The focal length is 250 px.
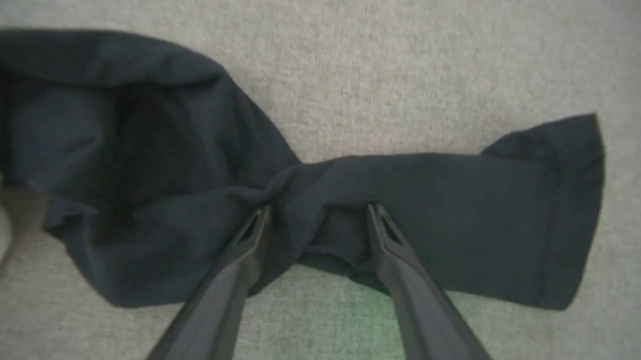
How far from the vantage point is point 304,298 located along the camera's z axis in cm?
10.7

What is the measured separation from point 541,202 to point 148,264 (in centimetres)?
17.1

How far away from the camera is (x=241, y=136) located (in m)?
0.107

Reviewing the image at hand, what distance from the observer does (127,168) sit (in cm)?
10.1

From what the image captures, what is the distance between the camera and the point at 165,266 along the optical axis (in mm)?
93

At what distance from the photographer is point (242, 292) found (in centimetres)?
7.4

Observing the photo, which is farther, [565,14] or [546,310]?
[565,14]

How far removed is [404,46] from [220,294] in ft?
0.480

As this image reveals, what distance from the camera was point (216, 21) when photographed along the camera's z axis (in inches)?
5.05

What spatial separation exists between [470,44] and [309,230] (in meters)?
0.143

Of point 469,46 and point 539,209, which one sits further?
point 469,46

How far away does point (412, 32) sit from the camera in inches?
5.47

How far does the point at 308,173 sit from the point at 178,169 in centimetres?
5.4

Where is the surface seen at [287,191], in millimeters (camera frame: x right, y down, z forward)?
(-12, 5, 106)

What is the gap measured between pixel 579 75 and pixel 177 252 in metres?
0.247

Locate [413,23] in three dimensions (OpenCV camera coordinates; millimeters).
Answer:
(56, -90, 140)

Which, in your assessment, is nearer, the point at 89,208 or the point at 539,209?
the point at 89,208

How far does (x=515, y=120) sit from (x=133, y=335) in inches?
8.41

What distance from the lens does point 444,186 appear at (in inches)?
4.34

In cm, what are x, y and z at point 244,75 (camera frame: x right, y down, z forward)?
(-3.6, -5.2, 12.4)

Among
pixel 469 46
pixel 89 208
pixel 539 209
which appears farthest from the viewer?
pixel 469 46

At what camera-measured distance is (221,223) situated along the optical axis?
97 millimetres

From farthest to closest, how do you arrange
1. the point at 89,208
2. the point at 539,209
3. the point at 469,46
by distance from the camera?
the point at 469,46
the point at 539,209
the point at 89,208
